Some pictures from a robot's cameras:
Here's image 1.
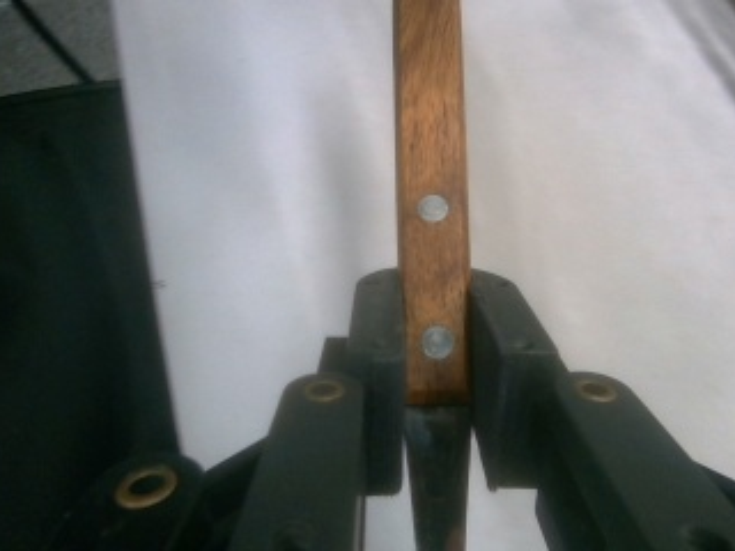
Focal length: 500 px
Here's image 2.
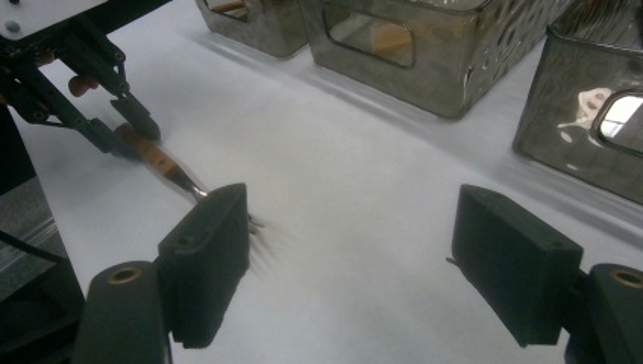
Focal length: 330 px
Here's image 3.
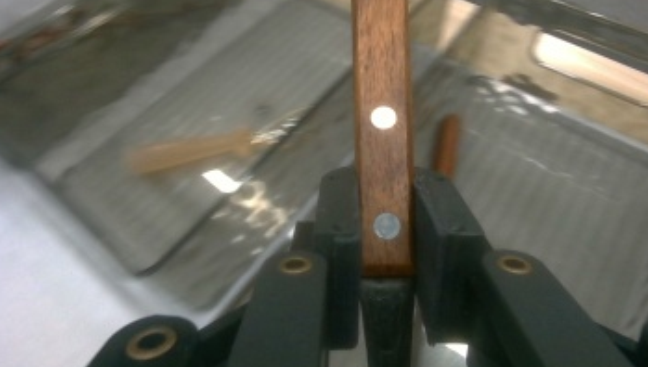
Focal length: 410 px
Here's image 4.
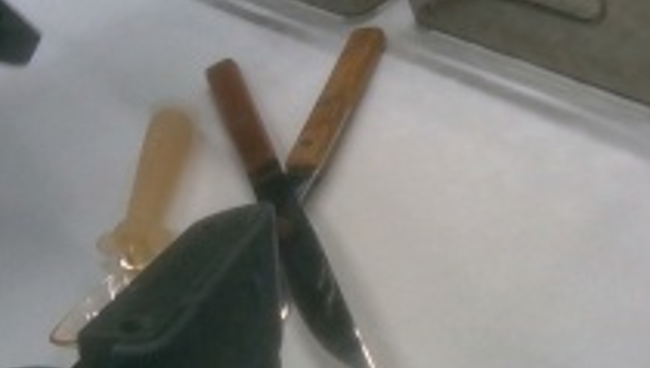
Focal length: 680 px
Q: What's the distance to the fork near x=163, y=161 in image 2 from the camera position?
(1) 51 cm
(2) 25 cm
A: 2
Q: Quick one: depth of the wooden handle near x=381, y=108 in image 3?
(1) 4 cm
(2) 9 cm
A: 2
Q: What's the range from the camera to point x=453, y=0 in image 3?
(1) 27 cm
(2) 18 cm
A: 1
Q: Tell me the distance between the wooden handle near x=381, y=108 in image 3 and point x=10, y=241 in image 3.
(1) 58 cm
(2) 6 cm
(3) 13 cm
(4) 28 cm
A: 4
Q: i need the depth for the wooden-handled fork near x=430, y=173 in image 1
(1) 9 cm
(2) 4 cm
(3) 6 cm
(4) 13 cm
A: 1
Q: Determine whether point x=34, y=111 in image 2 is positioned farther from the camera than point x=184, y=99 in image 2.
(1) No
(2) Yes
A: 1
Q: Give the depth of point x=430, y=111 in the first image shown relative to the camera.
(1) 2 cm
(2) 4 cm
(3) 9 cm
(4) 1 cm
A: 3
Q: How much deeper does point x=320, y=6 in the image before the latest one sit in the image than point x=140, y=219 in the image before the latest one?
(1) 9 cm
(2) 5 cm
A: 1
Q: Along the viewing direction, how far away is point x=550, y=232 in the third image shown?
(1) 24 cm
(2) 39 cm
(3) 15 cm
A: 1
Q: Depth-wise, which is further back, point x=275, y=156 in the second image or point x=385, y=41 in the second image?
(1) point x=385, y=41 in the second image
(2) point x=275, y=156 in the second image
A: 1
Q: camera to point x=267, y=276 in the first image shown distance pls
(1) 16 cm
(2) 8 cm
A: 1
